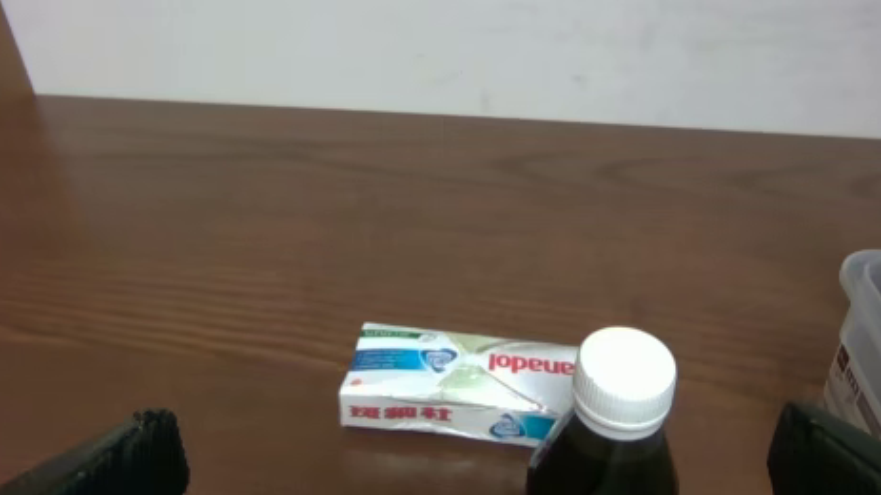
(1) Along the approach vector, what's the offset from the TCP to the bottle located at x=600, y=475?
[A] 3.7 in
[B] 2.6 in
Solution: B
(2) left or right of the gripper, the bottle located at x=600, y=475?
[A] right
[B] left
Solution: A
